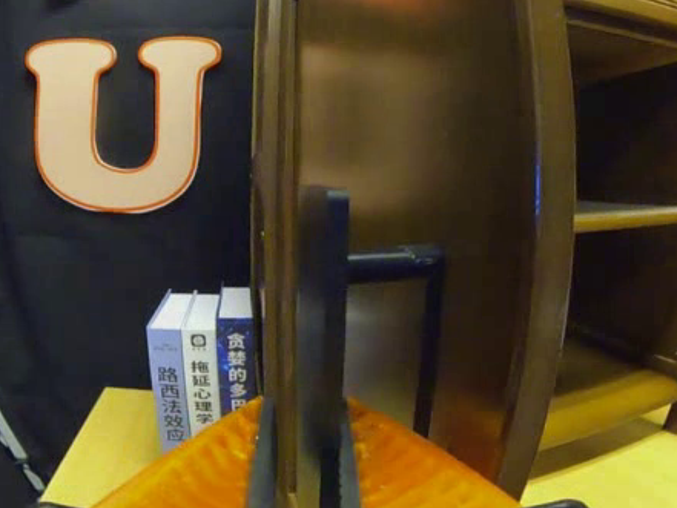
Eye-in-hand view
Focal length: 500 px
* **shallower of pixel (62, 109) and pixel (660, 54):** pixel (660, 54)
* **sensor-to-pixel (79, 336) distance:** 73.7 cm
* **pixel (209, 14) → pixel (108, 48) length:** 16.3 cm
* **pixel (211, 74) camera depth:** 64.4 cm
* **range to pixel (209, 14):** 61.6 cm
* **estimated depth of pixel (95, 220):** 67.9 cm
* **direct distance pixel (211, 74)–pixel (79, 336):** 53.3 cm
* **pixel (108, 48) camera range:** 59.9 cm
